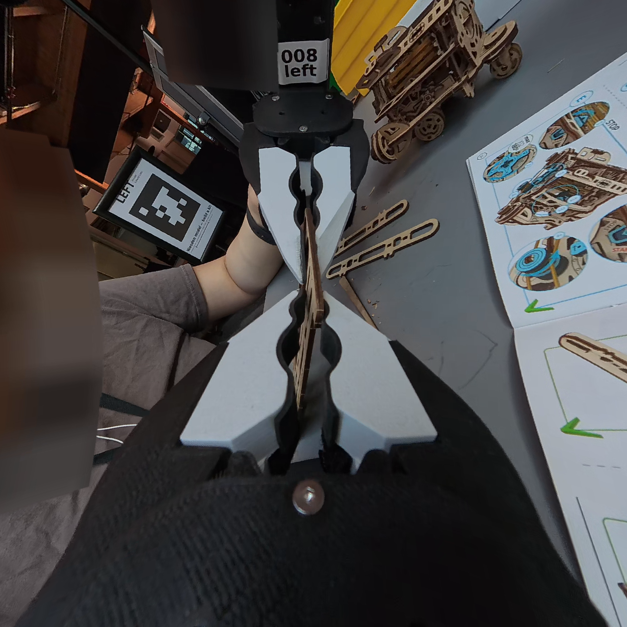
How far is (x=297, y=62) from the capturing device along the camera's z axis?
0.182 metres

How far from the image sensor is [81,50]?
145.35 inches

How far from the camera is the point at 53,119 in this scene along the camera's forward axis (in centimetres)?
425.5

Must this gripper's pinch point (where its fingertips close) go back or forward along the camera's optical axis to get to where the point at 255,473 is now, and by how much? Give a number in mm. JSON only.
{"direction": "back", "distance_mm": 96}

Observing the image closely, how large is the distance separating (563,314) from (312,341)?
116mm

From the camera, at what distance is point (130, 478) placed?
5.7 cm

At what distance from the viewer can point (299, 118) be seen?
188mm

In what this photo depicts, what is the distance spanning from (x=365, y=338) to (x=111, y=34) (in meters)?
2.046

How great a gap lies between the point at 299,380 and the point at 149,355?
29.2 cm

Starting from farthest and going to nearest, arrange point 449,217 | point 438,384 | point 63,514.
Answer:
point 63,514 > point 449,217 > point 438,384

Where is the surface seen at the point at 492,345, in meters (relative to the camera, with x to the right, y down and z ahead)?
(0.095, 0.017, 0.140)

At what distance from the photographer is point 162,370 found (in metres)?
0.355

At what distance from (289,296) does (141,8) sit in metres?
5.892

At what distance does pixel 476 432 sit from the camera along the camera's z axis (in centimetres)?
6.5

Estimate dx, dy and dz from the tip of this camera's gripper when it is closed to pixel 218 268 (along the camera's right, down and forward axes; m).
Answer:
(-0.158, -0.062, 0.291)

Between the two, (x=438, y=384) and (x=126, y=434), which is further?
(x=126, y=434)

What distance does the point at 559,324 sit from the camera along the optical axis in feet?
0.390

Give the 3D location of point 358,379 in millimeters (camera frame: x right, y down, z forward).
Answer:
(14, 20, 80)

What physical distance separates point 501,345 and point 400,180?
205mm

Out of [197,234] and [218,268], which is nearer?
[218,268]

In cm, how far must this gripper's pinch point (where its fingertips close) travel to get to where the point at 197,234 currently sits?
84.4

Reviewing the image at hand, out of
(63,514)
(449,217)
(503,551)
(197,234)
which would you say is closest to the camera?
(503,551)

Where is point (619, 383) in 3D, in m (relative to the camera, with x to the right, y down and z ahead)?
(0.110, 0.025, 0.094)

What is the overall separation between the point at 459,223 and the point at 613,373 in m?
0.129

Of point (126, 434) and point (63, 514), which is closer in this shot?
point (63, 514)

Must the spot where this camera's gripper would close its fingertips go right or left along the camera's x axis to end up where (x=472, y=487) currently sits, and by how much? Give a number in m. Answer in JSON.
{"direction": "right", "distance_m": 0.035}

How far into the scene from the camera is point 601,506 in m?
0.087
